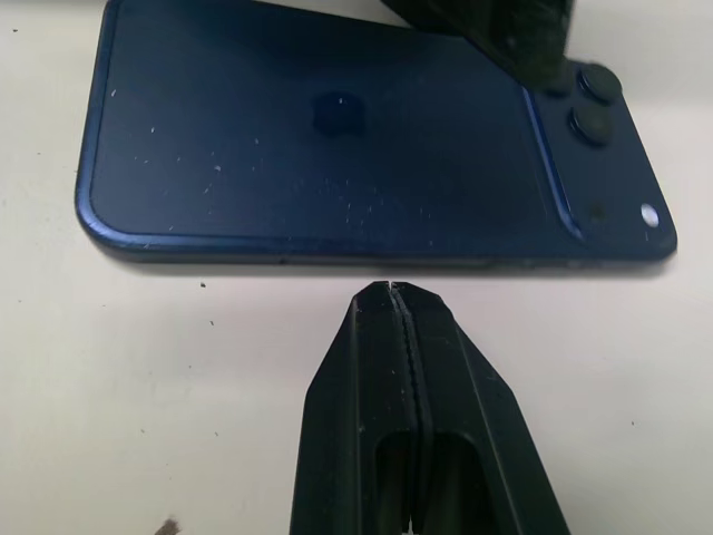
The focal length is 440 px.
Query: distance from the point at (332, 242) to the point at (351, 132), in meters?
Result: The distance from the point at (332, 242) to the point at (351, 132) is 0.034 meters.
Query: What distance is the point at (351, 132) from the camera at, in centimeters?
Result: The depth of the point at (351, 132) is 12.1 centimeters.
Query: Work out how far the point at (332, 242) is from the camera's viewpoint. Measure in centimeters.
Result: The point at (332, 242) sits 10.8 centimeters from the camera.
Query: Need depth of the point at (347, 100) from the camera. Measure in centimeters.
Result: The range from the camera to the point at (347, 100) is 12.5 centimeters.
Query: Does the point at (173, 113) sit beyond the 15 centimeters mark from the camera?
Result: No.
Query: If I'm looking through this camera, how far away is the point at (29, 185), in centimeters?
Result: The point at (29, 185) is at a depth of 10.4 centimeters.
